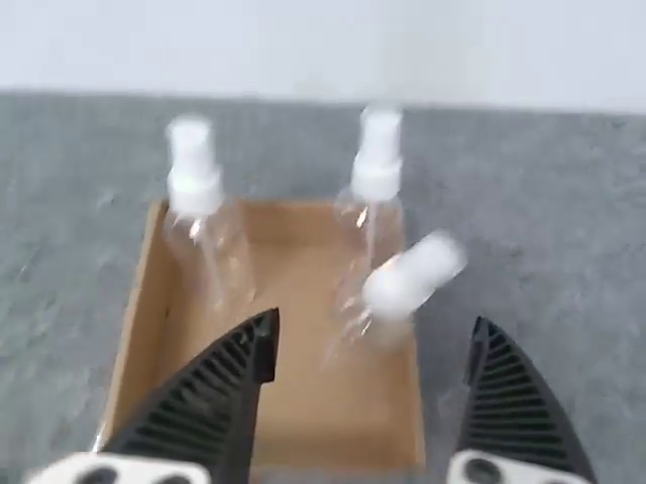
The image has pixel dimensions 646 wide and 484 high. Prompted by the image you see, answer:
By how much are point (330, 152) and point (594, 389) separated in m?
0.258

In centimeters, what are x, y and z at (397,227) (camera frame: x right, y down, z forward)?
(3.6, -0.9, 25.5)

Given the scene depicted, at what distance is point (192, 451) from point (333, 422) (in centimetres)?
20.8

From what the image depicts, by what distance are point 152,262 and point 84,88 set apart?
0.225 metres

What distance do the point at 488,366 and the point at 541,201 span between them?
12.25 inches

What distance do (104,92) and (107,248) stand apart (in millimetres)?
163

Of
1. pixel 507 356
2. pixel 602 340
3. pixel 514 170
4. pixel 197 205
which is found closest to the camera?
pixel 507 356

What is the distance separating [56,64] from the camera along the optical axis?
0.377m

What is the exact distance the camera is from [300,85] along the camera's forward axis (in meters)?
0.402

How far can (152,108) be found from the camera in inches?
15.62

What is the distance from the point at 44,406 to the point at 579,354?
337 millimetres

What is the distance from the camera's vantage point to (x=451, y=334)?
1.013 feet

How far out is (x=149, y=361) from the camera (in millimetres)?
269

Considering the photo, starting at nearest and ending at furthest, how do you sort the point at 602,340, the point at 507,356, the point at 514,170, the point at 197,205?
the point at 507,356 → the point at 197,205 → the point at 602,340 → the point at 514,170

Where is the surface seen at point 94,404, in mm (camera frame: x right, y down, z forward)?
(-139, 95, 268)

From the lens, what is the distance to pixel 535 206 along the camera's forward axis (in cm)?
37.2

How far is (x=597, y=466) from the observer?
0.271 metres

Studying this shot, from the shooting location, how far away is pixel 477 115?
0.422 m

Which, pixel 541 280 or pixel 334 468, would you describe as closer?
pixel 334 468

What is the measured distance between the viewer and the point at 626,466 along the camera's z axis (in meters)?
0.271

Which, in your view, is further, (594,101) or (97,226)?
(594,101)

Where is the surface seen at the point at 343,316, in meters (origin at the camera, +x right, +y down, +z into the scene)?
(0.008, 0.049, 0.306)

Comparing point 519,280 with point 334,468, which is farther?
point 519,280
